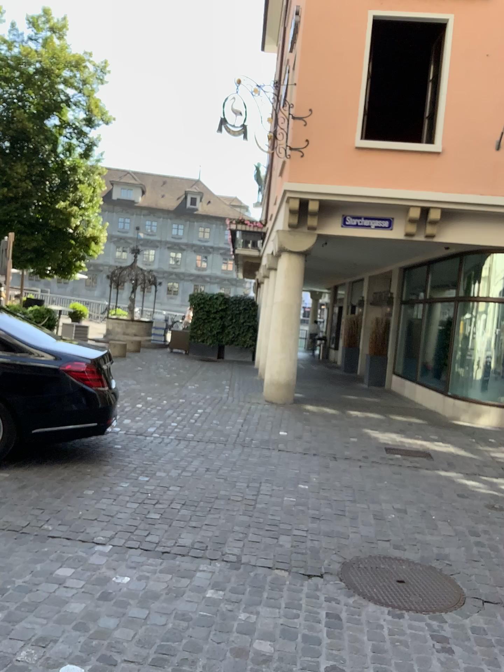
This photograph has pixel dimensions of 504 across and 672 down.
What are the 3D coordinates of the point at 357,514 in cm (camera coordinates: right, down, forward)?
(80, 140, 436)

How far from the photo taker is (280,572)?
332 centimetres

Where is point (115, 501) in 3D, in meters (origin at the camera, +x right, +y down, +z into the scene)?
(-1.04, 1.26, 4.25)

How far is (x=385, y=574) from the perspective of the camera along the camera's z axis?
11.3ft

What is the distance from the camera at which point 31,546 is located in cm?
339

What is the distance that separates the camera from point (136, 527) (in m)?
3.79

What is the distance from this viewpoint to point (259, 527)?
13.0ft

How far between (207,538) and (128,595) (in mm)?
892

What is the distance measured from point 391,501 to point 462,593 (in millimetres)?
1414

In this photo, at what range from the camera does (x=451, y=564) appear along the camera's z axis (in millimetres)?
3668

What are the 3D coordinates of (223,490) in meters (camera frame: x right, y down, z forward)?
(-0.25, 1.29, 4.66)

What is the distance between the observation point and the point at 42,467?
4898 mm

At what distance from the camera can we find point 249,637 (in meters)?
2.61

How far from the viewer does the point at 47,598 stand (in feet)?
9.18
